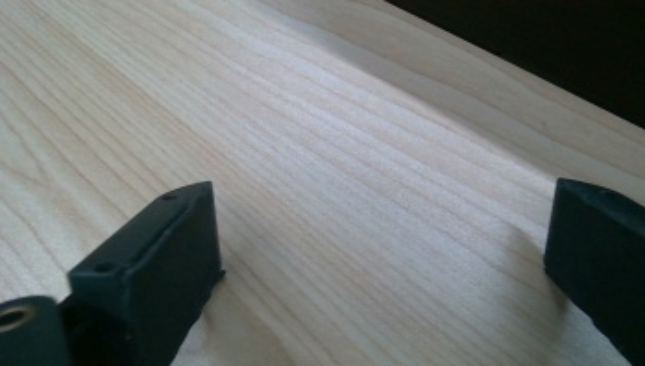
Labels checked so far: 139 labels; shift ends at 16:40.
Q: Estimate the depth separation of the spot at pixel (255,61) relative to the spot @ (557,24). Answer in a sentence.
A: Behind the spot @ (557,24), at a greater camera distance, sits the spot at pixel (255,61), by 2.7 cm.
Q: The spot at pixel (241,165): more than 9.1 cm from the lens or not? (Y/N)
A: Y.
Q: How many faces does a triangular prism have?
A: A triangular prism has five faces.
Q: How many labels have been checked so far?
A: 139 labels.
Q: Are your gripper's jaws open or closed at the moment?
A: My jaws are open, with a gap between them.
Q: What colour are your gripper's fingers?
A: Black, or very dark.
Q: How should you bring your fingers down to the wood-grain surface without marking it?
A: I should lower them slowly and stop at the lightest contact, without dragging them across the grain.
